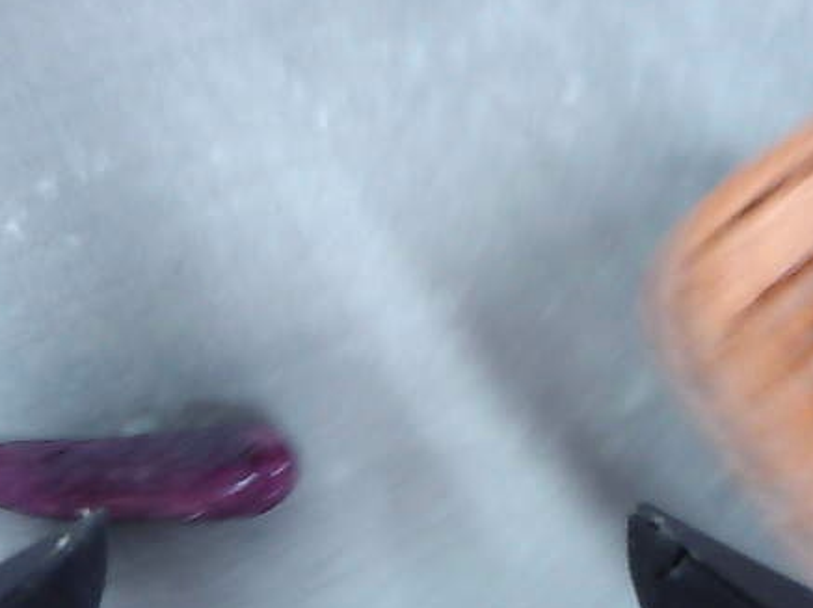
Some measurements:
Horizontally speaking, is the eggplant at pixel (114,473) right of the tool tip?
no

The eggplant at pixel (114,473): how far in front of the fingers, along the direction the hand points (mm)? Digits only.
205

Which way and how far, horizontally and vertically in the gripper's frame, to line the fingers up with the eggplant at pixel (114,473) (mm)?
left by 109, then down by 96

